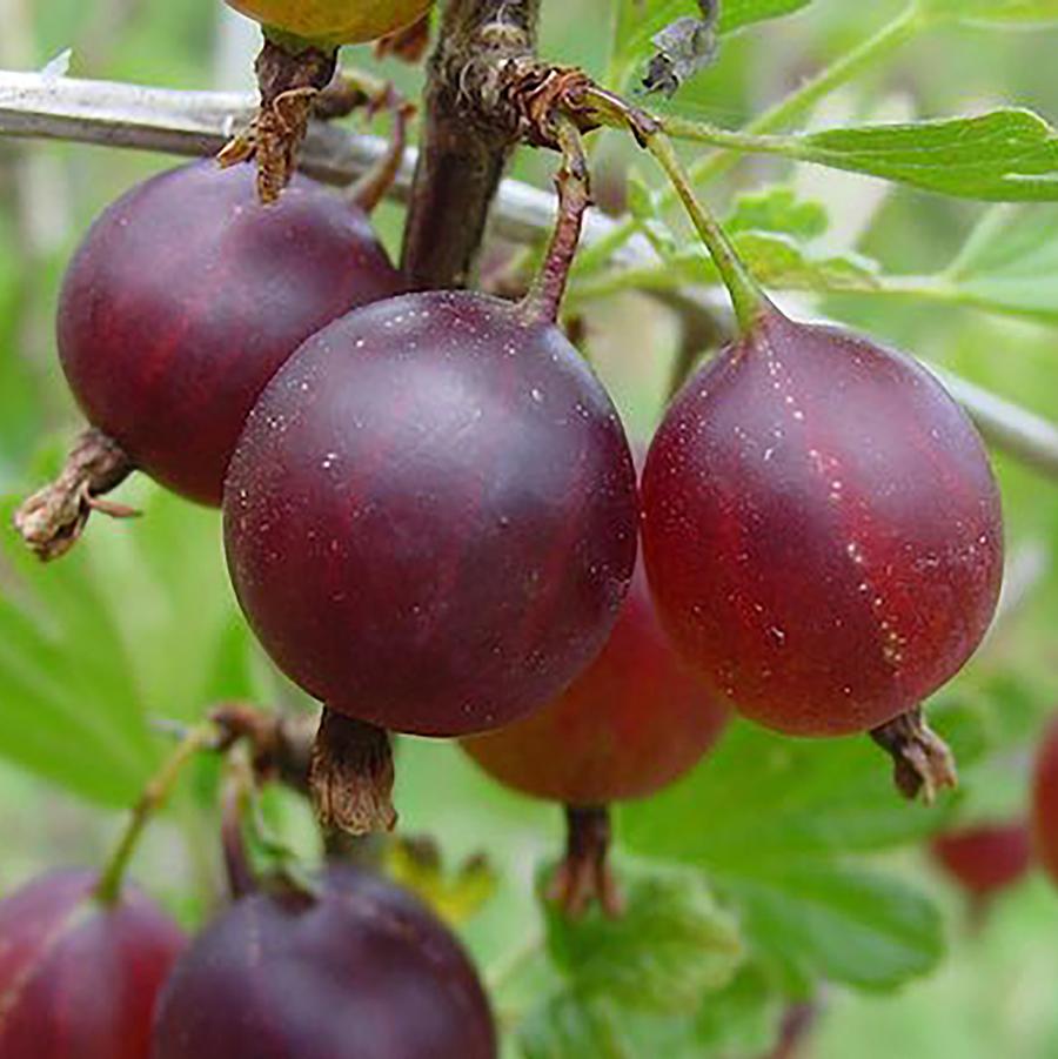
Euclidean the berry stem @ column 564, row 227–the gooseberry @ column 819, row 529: 0.016 m
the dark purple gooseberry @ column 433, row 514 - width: 0.017 m
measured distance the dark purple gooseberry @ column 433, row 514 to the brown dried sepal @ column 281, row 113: 0.019 m
